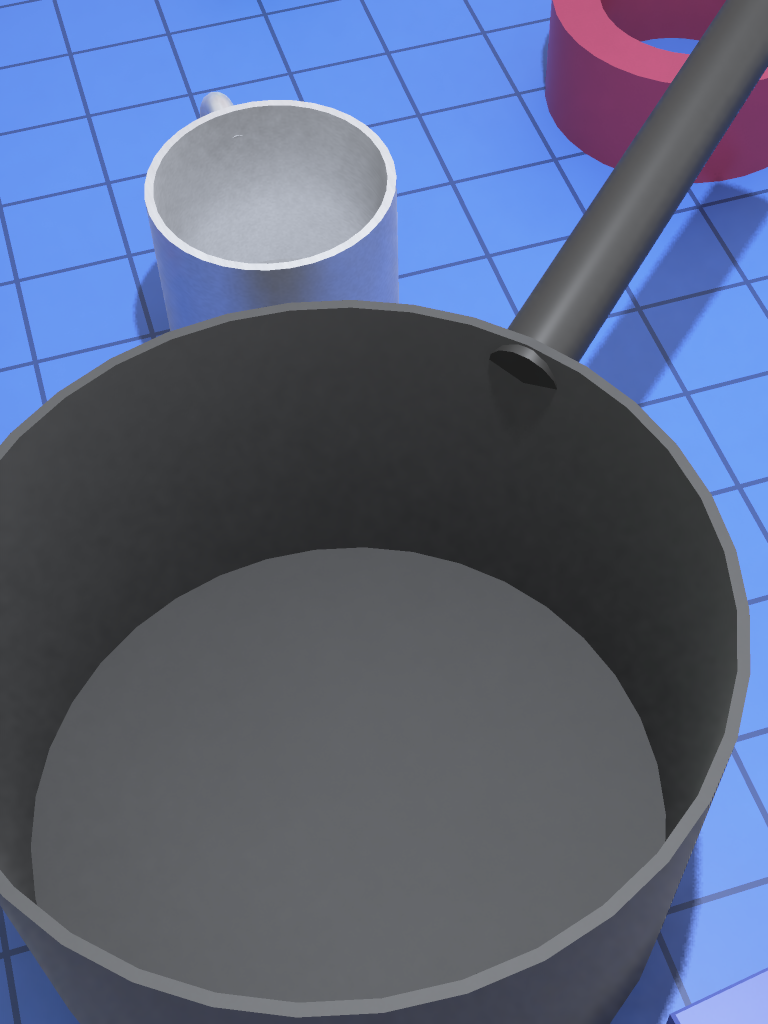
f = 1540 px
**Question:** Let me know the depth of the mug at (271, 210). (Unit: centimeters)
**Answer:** 57.5

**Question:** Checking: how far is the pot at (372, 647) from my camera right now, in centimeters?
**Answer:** 49.0

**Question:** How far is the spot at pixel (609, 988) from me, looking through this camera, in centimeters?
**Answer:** 37.8

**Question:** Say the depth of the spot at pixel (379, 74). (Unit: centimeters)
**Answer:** 66.8

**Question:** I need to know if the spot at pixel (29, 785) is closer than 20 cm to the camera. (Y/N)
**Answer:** N

